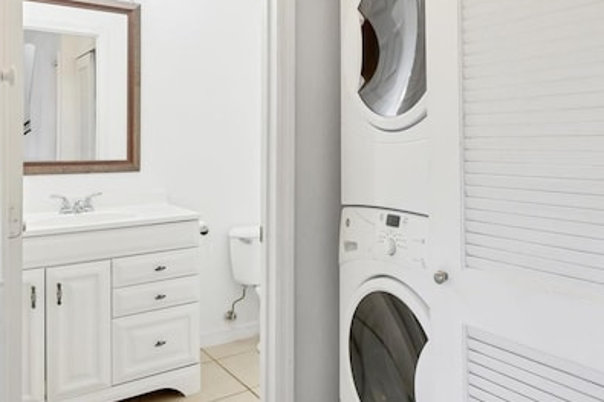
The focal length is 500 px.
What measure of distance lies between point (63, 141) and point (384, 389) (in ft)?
7.04

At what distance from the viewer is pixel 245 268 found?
3.23 meters

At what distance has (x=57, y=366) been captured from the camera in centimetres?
237

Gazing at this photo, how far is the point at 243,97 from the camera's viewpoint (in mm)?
3251

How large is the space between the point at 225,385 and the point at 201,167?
125 cm

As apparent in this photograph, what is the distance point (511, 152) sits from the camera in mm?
1009

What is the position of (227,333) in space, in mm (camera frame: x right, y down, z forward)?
(-454, 833, 3360)

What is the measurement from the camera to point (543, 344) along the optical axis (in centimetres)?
96

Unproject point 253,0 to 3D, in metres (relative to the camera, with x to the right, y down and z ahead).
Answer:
(-0.31, -1.30, 3.20)

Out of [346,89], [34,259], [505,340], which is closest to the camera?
[505,340]

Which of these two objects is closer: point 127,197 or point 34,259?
point 34,259

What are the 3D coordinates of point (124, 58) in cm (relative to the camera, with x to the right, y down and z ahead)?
(-98, -81, 291)

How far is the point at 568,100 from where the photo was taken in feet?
2.89

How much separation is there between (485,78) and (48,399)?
7.34 ft

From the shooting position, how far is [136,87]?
2.93 m

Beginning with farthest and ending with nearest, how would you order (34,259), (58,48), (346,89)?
(58,48) > (34,259) > (346,89)

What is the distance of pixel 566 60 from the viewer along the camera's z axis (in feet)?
2.87

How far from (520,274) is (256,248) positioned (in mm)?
2267

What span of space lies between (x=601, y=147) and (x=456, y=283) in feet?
1.57

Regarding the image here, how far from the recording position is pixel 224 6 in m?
3.14

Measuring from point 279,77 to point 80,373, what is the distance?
1631mm

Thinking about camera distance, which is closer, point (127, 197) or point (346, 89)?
point (346, 89)

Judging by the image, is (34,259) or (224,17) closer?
(34,259)
